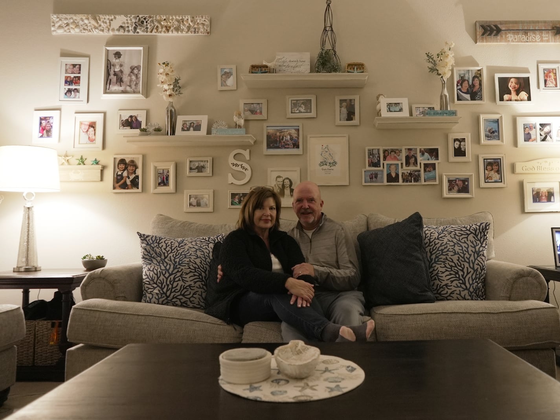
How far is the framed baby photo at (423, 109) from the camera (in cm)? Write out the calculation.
Endpoints: (411, 109), (437, 108)
True size ≈ 19.1 cm
Apparent size = sqrt((437 - 411)^2 + (109 - 108)^2) = 26 px
Focal length ≈ 420 px
Distance = focal length * true size / apparent size = 420 * 19.1 / 26 = 308.5 cm
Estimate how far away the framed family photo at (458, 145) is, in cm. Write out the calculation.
Endpoints: (459, 133), (459, 162)
True size ≈ 21.1 cm
Apparent size = 162 - 133 = 29 px
Distance = focal length * true size / apparent size = 420 * 21.1 / 29 = 305.6 cm
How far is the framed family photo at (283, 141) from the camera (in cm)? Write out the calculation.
Endpoints: (263, 139), (302, 139)
True size ≈ 28.7 cm
Apparent size = 302 - 263 = 39 px
Distance = focal length * true size / apparent size = 420 * 28.7 / 39 = 309.1 cm
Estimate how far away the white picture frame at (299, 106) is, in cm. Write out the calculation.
Endpoints: (286, 106), (316, 106)
True size ≈ 21.9 cm
Apparent size = 316 - 286 = 30 px
Distance = focal length * true size / apparent size = 420 * 21.9 / 30 = 306.6 cm
